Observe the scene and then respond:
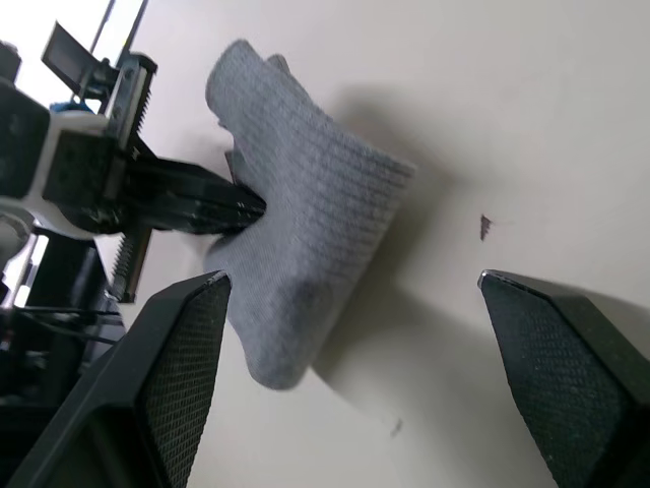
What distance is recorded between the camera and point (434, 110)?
131 millimetres

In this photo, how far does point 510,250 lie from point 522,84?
0.161ft

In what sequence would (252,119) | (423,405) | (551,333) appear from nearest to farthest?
1. (551,333)
2. (423,405)
3. (252,119)

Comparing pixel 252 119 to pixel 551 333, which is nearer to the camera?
pixel 551 333

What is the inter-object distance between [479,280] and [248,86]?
102mm

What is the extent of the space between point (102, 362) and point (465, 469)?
0.274ft

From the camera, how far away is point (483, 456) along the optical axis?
0.297ft

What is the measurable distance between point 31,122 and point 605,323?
20.7cm

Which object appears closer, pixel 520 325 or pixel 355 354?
pixel 520 325

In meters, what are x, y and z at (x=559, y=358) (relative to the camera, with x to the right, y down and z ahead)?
(0.043, 0.020, 0.071)

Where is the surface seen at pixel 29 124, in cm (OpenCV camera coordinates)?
(-12.2, -5.1, 16.4)

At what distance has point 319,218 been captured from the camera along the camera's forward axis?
0.116 metres

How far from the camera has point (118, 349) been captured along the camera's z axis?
6.4cm

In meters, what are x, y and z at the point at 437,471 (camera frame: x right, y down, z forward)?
(0.029, 0.057, 0.100)

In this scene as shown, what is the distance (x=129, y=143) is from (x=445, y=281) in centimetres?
15.6

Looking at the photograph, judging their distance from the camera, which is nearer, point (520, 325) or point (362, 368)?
point (520, 325)

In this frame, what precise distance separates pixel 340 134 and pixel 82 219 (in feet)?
0.486

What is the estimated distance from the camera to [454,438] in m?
0.098

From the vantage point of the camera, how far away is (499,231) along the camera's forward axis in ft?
0.345

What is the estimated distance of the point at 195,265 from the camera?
24.2 cm

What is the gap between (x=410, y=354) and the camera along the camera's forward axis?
11.4 cm

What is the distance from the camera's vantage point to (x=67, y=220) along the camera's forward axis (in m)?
0.190

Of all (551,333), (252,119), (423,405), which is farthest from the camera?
(252,119)
